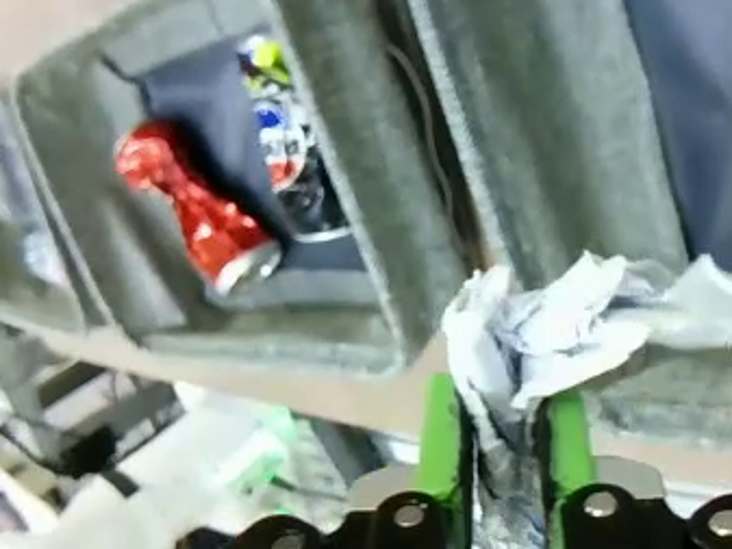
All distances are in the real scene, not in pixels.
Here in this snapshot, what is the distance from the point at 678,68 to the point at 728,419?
0.456 feet

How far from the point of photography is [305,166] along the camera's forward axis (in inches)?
15.96

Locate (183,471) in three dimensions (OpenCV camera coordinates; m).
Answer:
(-0.211, 0.226, 0.884)

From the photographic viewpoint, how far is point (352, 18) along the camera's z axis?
0.34 meters

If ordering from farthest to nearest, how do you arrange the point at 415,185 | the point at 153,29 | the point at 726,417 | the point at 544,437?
the point at 153,29 > the point at 415,185 > the point at 726,417 > the point at 544,437

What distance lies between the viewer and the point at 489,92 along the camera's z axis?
11.14 inches

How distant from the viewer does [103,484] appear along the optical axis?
0.86 m

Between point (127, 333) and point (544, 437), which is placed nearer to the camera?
point (544, 437)

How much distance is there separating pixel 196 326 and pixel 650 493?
49.6 cm

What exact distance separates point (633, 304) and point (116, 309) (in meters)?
0.48

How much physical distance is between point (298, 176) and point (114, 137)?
0.733 ft

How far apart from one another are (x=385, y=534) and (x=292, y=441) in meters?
0.83

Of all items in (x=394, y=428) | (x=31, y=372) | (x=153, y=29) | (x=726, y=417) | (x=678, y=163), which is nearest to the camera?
(x=726, y=417)

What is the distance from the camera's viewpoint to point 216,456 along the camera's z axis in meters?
0.91

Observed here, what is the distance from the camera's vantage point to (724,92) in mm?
281

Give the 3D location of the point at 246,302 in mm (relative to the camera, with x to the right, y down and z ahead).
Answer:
(-86, 21, 569)

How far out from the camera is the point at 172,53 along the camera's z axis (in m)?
0.50

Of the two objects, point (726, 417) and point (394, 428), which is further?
point (394, 428)

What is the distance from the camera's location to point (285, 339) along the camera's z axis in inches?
18.33

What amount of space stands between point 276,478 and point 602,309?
84.5 centimetres

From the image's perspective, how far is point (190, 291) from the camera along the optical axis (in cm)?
59.0

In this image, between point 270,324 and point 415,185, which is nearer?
point 415,185

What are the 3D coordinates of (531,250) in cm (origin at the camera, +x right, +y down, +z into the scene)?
(6.3, -0.9, 30.0)
